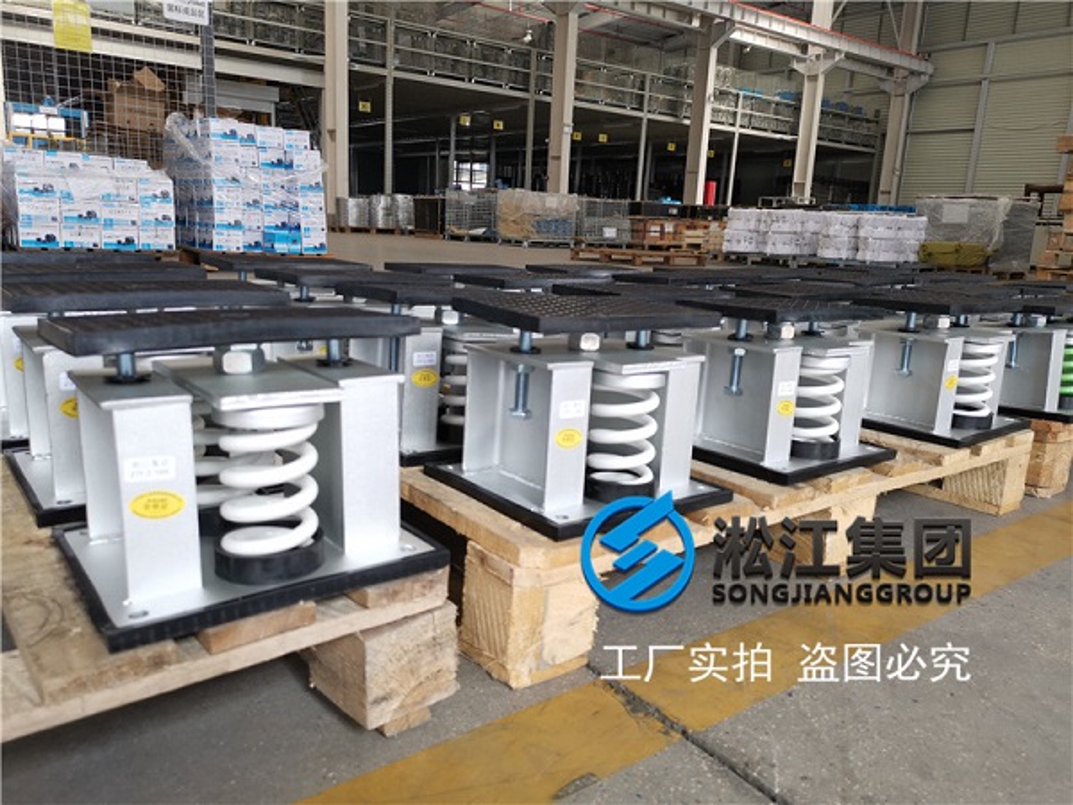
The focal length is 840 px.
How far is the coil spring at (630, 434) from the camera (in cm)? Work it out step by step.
Edge pixels: (629, 374), (618, 497)
Real size: about 13.6 cm
Size in pixels = sqrt((629 - 618)^2 + (497 - 374)^2) = 123 px
Distance from the camera = focal length * real size / size in pixels = 840 * 13.6 / 123 = 92.9 cm
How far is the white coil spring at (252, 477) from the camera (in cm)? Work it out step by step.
Edge pixels: (261, 407), (261, 557)
Real size: about 12.2 cm
Size in pixels = 557 - 407 = 150 px
Distance from the camera = focal length * real size / size in pixels = 840 * 12.2 / 150 = 68.3 cm
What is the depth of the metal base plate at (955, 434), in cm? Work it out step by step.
Edge pixels: (862, 428), (1029, 423)
Real size: about 29.5 cm
Size in pixels = sqrt((1029 - 862)^2 + (428 - 423)^2) = 167 px
Distance from the camera = focal length * real size / size in pixels = 840 * 29.5 / 167 = 148.4 cm
